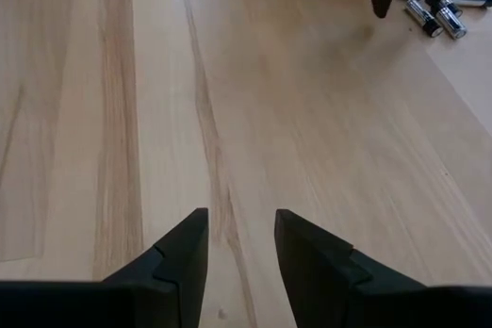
the silver battery at x=449, y=21 from gripper fingertips (metres):
0.27
